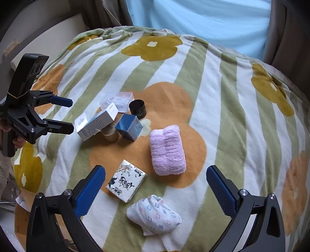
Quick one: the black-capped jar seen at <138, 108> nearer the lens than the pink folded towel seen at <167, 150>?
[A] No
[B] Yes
A
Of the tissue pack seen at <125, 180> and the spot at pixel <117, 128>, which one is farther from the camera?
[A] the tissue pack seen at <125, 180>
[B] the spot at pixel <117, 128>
B
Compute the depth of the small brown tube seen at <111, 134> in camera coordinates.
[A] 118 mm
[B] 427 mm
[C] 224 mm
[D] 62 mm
C
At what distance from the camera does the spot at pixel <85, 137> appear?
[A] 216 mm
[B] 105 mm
A
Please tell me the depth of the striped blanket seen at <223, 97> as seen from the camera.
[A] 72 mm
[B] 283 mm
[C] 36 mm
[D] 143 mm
B
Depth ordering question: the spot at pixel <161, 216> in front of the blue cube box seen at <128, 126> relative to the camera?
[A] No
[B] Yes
B
